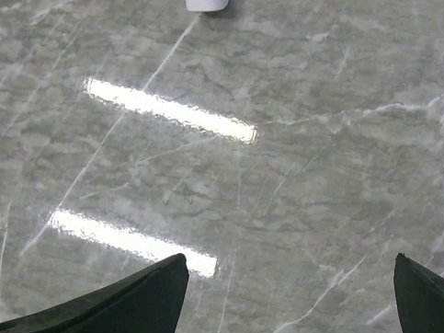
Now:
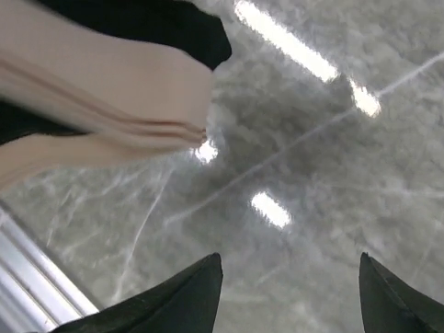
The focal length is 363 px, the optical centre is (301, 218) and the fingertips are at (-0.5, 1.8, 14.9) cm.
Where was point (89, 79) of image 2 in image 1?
out of view
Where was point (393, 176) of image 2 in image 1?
[190, 132]
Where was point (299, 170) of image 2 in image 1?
[117, 158]
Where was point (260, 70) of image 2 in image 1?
[53, 92]
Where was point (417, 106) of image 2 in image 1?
[185, 73]
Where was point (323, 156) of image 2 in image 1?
[132, 139]
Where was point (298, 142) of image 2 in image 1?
[107, 136]
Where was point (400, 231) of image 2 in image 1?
[213, 171]
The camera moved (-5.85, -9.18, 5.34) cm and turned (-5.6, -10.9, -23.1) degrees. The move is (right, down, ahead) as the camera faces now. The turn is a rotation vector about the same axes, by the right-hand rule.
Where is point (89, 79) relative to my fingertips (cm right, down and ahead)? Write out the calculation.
Same point in image 1: out of view, so can't triangulate
Depth ≈ 12.7 cm
Right of the camera = (x - centre x) * depth / focal length = (89 - 301) * 12.7 / 363 = -7.4 cm
Down from the camera = (y - centre y) * depth / focal length = (79 - 218) * 12.7 / 363 = -4.9 cm
Offset = (right, down, depth) - fingertips = (-7.4, -4.9, 12.7) - (-0.5, 1.8, 14.9) = (-6.9, -6.7, -2.2) cm
Is that point where the fingertips would close? no
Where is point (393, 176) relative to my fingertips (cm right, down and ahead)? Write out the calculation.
Same point in image 1: (190, 132)
Lens distortion: small
Corrected for the turn = (190, 132) rotated by (5.6, 10.9, 23.1) degrees = (307, 74)
Shift in y = 74 - 176 = -102 px
Pixels from centre = 74 - 218 = -144 px
Depth = (focal length * move down - pixels from centre * move ahead) / shift = (363 * (-9.18) - (-144) * 5.34) / (-102) = (-3332.34 - (-768.96)) / (-102) = -2563.38 / (-102) = 25.1 cm
Right of the camera = (x - centre x) * depth / focal length = (393 - 301) * 25.1 / 363 = 6.4 cm
Down from the camera = (y - centre y) * depth / focal length = (176 - 218) * 25.1 / 363 = -2.9 cm
Offset = (right, down, depth) - fingertips = (6.4, -2.9, 25.1) - (-0.5, 1.8, 14.9) = (6.9, -4.7, 10.2) cm
Is that point where the fingertips would close? no
